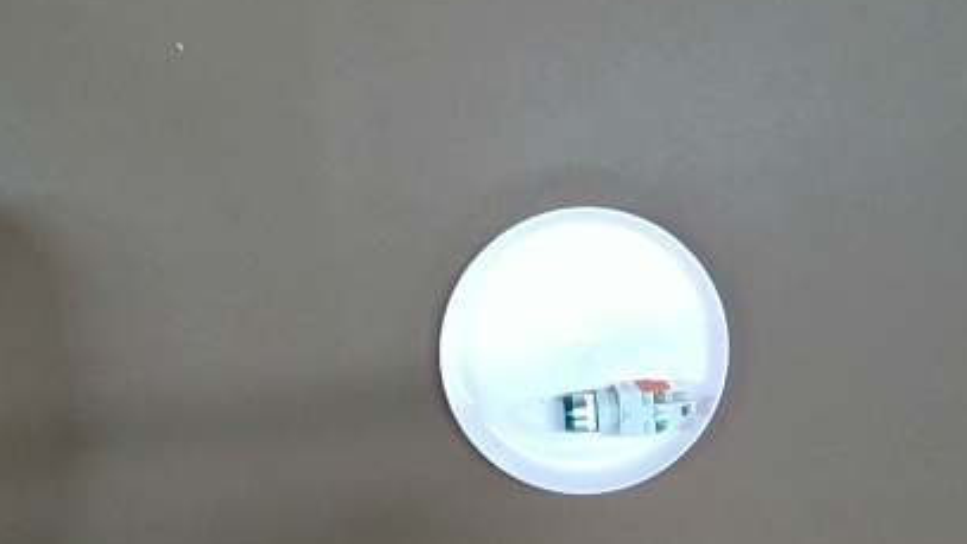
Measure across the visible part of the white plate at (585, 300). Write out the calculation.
True span: about 18.4 cm
Edges: (519, 478), (648, 221)
Span in pixels = sqrt((648 - 519)^2 + (478 - 221)^2) = 288 px
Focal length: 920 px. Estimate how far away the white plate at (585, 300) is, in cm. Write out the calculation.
Depth = focal length * true span / span in pixels = 920 * 18.4 / 288 = 58.8 cm
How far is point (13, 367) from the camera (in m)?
0.612
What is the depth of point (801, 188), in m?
0.587
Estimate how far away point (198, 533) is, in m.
0.628
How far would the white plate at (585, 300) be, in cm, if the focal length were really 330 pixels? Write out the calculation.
Depth = focal length * true span / span in pixels = 330 * 18.4 / 288 = 21.1 cm
